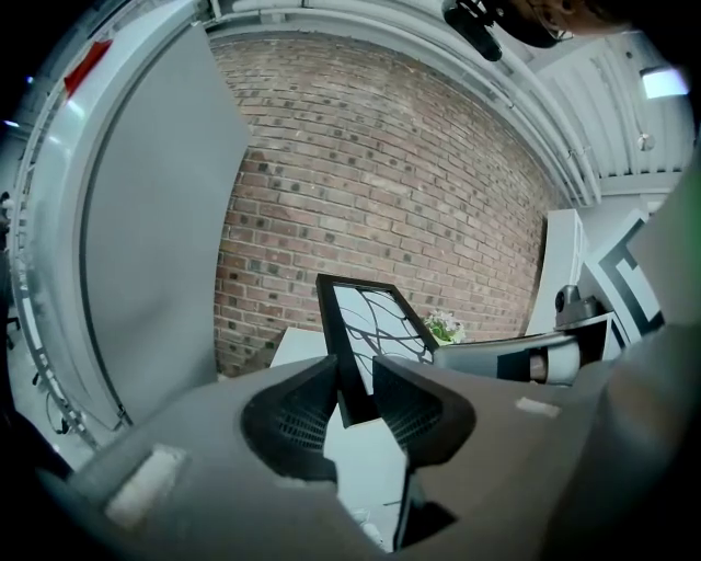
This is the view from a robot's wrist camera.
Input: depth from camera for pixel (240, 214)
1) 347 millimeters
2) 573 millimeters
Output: 2)
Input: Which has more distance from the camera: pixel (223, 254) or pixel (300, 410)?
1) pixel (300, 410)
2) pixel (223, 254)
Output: 2)
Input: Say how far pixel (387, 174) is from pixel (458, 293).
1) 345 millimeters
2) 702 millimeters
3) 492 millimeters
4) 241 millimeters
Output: 2)
